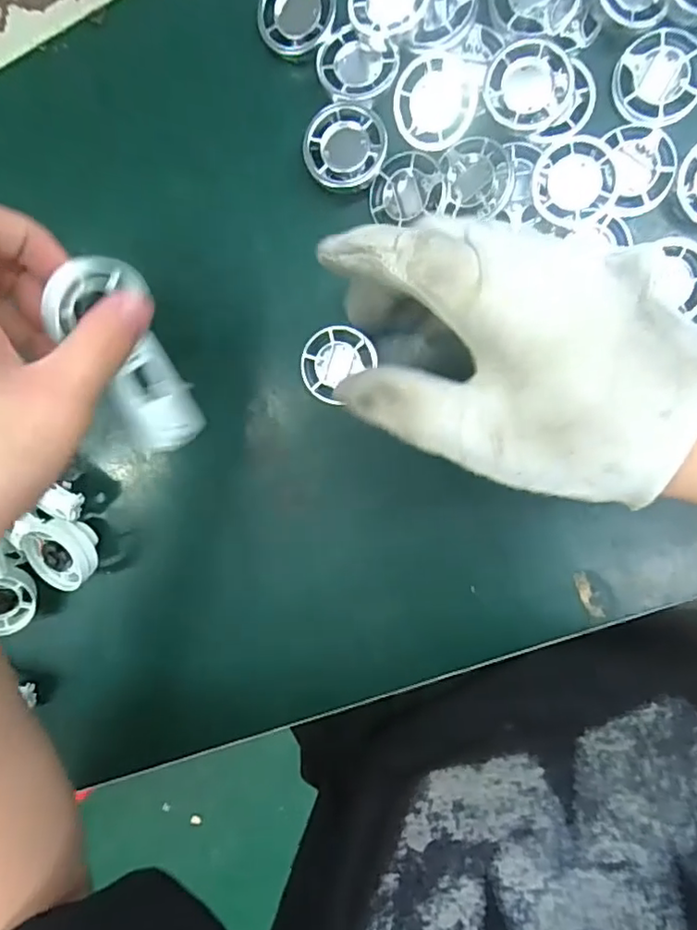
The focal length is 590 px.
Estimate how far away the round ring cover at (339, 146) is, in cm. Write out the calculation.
Edge pixels: (343, 101), (343, 191)
Actual size ≈ 4.4 cm
Apparent size = 191 - 101 = 90 px
Distance = focal length × actual size / apparent size = 590 × 4.4 / 90 = 28.8 cm
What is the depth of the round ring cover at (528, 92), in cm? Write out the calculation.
Edge pixels: (528, 38), (528, 134)
Actual size ≈ 4.3 cm
Apparent size = 134 - 38 = 96 px
Distance = focal length × actual size / apparent size = 590 × 4.3 / 96 = 26.4 cm
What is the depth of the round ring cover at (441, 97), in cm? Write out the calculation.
Edge pixels: (435, 53), (435, 152)
Actual size ≈ 4.6 cm
Apparent size = 152 - 53 = 99 px
Distance = focal length × actual size / apparent size = 590 × 4.6 / 99 = 27.4 cm
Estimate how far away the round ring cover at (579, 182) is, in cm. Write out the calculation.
Edge pixels: (573, 136), (573, 229)
Actual size ≈ 4.3 cm
Apparent size = 229 - 136 = 93 px
Distance = focal length × actual size / apparent size = 590 × 4.3 / 93 = 27.3 cm
